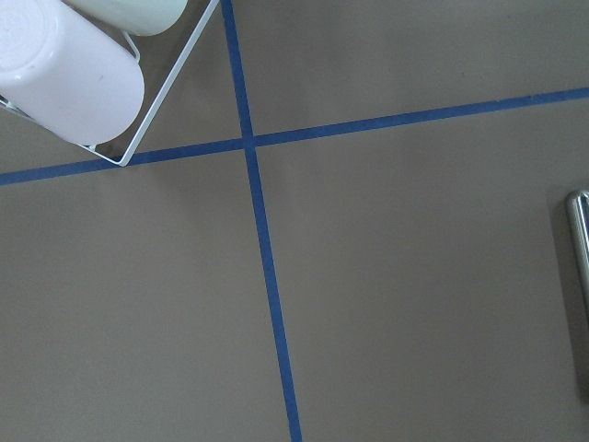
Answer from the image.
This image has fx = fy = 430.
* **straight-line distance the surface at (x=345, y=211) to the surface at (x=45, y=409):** 0.314 m
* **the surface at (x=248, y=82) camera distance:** 0.382 m
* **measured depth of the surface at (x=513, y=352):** 0.395 m
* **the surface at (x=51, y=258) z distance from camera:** 0.370 m
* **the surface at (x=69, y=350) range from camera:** 0.371 m
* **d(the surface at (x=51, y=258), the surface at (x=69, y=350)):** 0.081 m
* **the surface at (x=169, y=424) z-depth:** 0.376 m
